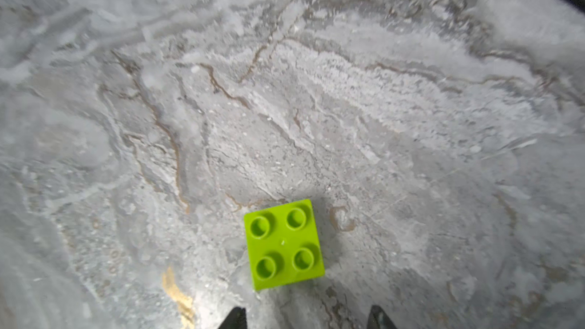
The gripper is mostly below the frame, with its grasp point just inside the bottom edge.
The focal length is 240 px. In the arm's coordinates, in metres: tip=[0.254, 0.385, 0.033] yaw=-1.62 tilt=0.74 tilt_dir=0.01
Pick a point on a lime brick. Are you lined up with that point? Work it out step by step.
Lime brick: at (283, 245)
Where the gripper would land if it went straight down: (311, 311)
Error right in the picture ≈ -0.011 m
Error up in the picture ≈ 0.026 m
Picture right, in the arm's axes = (cos(yaw), sin(yaw)) = (cos(-1.62), sin(-1.62)) = (-0.049, -0.999)
Picture up, in the arm's axes = (-sin(yaw), cos(yaw)) = (0.999, -0.049)
Move = error right · picture right + error up · picture up = -0.011 · (-0.049, -0.999) + 0.026 · (0.999, -0.049) = (0.027, 0.010) m
Goal = tip + move = (0.254, 0.385) + (0.027, 0.010) = (0.281, 0.395) m
Distance to move = √(0.027² + 0.010²) = 0.029 m
Lined up (within 0.02 m)? 0.029 ≥ 0.02, so no
